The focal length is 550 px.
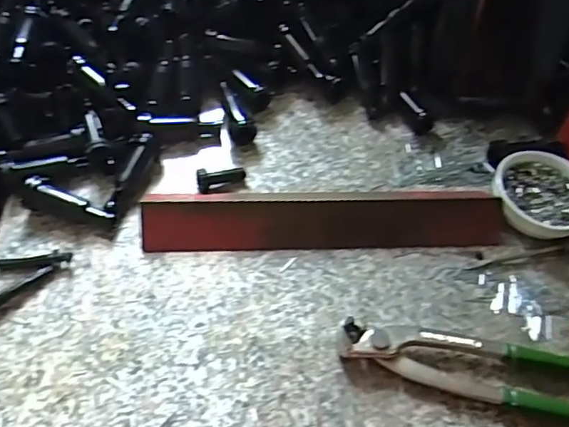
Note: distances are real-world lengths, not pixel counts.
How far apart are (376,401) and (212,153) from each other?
23.5 centimetres

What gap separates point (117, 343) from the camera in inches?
13.79

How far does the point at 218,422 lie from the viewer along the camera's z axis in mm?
327

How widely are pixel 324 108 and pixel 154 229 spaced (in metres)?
0.192

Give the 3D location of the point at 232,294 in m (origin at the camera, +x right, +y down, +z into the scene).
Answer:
(-0.035, 0.054, 0.373)

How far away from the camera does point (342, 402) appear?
1.107 feet

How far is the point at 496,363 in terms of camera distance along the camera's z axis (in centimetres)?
35.5

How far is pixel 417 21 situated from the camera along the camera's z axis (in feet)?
1.625

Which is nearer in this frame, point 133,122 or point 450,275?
point 450,275

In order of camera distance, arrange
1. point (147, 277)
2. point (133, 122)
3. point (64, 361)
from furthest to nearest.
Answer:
point (133, 122) → point (147, 277) → point (64, 361)

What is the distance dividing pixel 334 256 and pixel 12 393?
0.220 meters

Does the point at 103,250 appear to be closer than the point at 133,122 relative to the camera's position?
Yes

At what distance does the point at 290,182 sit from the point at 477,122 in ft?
0.608

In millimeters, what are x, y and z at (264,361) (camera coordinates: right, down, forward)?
(-13, 92, 349)

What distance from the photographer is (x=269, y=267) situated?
388 millimetres

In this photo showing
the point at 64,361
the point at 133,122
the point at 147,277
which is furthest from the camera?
the point at 133,122

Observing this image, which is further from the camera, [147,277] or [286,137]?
[286,137]

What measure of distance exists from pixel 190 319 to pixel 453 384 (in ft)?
0.560

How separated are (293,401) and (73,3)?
0.384 meters

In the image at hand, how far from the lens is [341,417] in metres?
0.333

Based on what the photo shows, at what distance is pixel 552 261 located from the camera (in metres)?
0.405

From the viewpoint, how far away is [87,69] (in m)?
0.435

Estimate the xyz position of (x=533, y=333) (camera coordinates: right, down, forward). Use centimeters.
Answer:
(16.7, 8.0, 37.1)
